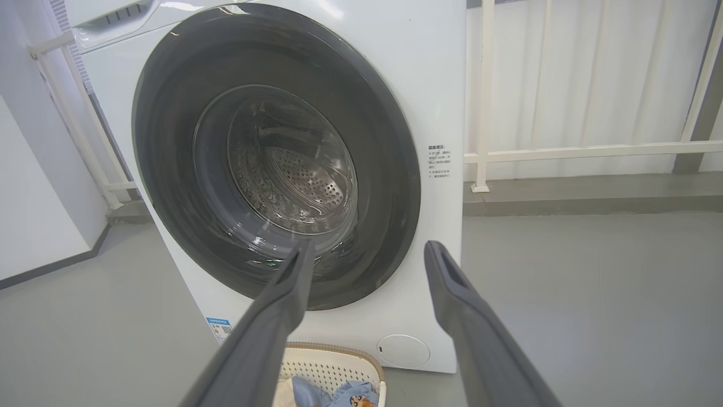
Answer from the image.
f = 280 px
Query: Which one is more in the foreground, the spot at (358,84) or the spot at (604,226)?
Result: the spot at (358,84)
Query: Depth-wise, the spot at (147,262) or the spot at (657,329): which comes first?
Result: the spot at (657,329)
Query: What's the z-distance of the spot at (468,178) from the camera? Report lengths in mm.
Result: 1322 millimetres
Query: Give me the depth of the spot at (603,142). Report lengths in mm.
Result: 1120 millimetres
